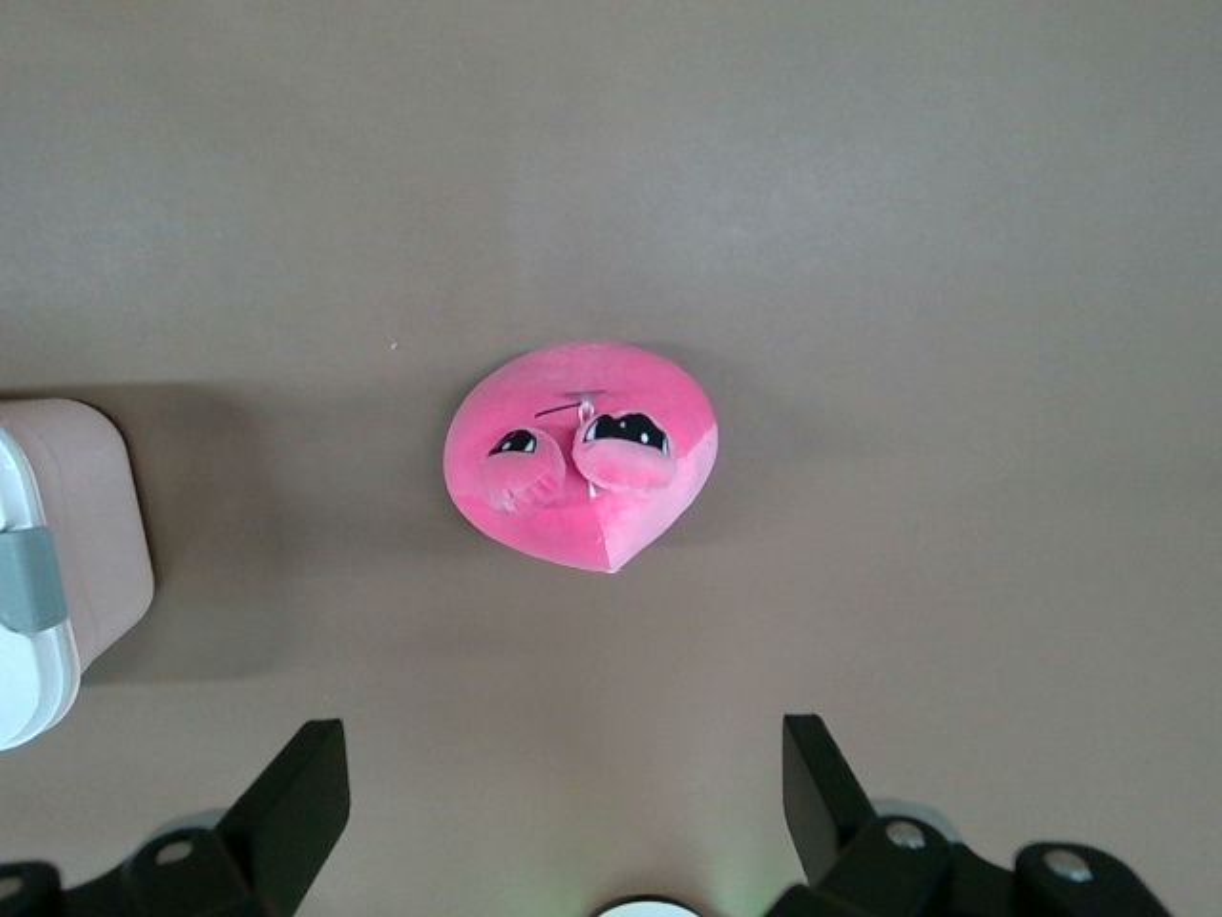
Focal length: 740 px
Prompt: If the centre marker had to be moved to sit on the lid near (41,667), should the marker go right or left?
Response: left

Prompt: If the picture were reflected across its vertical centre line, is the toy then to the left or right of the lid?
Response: left

